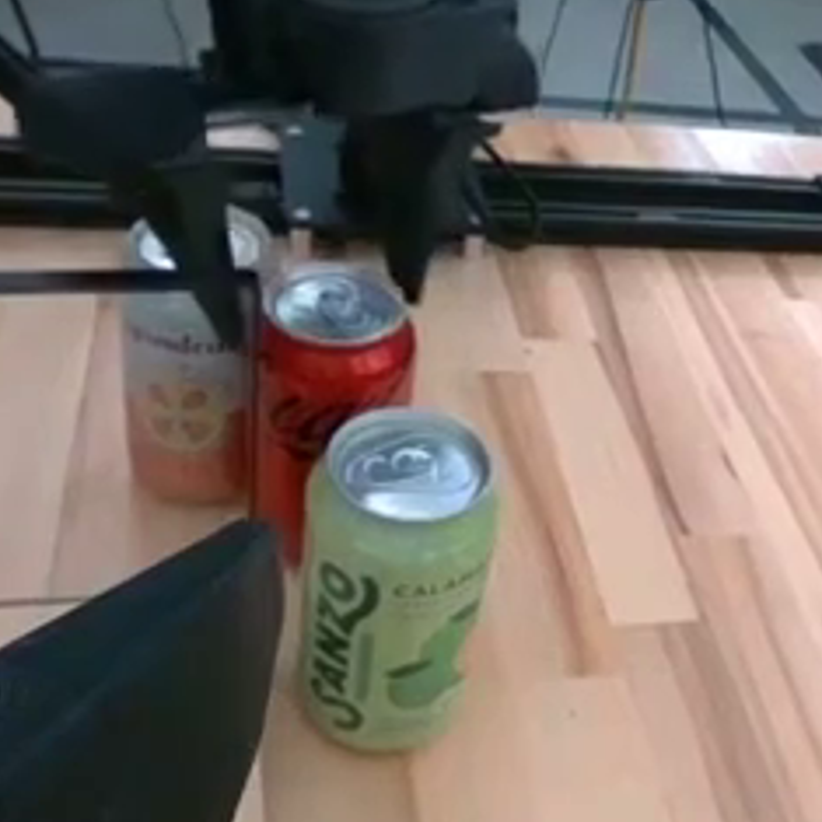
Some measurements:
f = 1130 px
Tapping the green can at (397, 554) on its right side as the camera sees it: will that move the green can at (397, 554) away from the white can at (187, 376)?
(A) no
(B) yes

(A)

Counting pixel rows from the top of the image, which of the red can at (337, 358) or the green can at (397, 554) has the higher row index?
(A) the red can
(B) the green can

(B)

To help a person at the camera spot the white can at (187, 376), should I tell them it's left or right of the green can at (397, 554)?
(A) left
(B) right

(A)

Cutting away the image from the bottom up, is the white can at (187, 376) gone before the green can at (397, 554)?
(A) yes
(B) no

(B)

